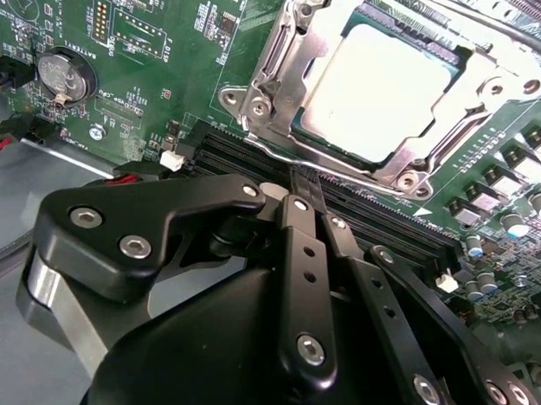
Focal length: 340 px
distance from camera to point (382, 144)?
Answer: about 13.4 centimetres
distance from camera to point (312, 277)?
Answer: about 8.5 centimetres
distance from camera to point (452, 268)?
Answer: about 16.4 centimetres
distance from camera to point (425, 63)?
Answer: about 11.1 centimetres
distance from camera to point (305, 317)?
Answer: about 7.0 centimetres
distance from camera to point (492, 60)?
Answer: about 11.0 centimetres
